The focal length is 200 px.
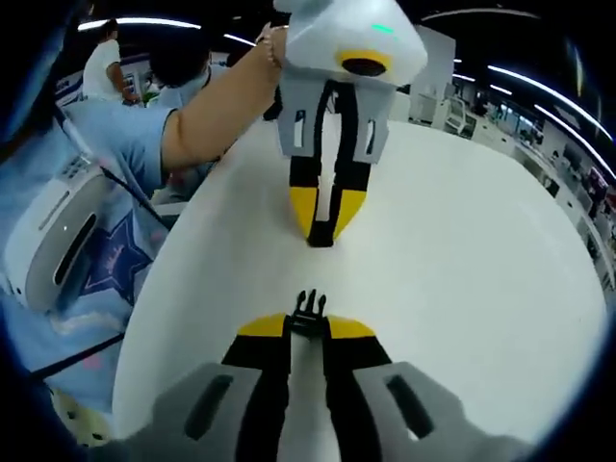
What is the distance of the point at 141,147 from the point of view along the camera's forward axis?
0.19 m

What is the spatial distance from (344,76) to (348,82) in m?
0.01

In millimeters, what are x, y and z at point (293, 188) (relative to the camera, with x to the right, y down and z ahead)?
(-9, -29, 142)

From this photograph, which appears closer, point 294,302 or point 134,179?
point 294,302

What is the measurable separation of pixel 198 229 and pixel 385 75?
198mm

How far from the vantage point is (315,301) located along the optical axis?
5.26 inches

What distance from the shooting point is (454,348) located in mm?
98

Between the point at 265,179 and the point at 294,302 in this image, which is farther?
the point at 265,179

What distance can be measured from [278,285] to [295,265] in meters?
0.02

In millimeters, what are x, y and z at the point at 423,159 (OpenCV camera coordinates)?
(213, -129, 312)

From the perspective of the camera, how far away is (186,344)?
105 millimetres

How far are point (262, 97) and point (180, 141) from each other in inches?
4.90

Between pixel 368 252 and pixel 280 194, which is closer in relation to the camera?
pixel 368 252

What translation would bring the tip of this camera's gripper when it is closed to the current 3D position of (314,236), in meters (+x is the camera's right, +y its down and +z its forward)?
(-0.005, -0.050, 0.037)

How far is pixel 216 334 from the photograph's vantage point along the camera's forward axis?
113 millimetres

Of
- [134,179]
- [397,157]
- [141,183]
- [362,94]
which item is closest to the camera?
[362,94]

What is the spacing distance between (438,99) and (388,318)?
354.9 cm

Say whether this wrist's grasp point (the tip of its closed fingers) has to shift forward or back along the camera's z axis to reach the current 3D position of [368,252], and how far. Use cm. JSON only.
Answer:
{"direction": "forward", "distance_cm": 3.6}

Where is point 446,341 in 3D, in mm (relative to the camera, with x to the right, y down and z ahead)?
(99, 79, 104)

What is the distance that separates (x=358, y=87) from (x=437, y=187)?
0.680 ft

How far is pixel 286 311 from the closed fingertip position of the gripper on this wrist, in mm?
25

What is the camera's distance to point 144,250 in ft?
0.64

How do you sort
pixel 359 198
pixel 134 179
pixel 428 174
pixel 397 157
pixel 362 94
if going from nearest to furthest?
pixel 362 94 → pixel 359 198 → pixel 134 179 → pixel 428 174 → pixel 397 157

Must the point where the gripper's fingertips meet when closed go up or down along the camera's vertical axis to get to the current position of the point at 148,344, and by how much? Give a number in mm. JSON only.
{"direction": "down", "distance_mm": 28}

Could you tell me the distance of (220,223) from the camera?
18.7 cm

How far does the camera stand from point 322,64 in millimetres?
79

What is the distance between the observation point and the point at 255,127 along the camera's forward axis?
16.39 inches
